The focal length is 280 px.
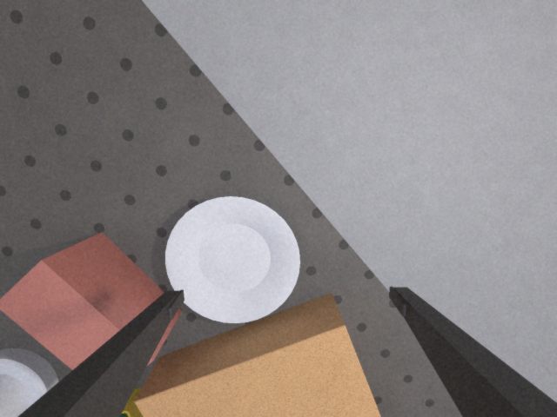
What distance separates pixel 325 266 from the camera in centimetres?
31.2

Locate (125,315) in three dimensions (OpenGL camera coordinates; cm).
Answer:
(-13.6, -9.6, -25.0)

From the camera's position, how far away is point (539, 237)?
103.7 cm

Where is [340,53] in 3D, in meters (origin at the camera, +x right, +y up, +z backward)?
(0.200, 0.500, -0.903)

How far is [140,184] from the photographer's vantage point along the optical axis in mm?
291

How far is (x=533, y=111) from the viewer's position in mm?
949

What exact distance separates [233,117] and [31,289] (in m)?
0.23

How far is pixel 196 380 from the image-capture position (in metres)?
0.27

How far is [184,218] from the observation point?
28.3 centimetres

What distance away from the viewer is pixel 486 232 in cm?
102.9

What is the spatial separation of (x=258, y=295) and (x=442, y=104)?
3.151 ft

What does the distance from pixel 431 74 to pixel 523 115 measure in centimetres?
35.3

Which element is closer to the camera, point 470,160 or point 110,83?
point 110,83

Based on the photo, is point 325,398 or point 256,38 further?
point 256,38

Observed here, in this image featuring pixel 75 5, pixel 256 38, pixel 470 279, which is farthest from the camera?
pixel 470 279

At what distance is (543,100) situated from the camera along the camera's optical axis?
37.10 inches

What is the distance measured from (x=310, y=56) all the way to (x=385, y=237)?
67.3 cm
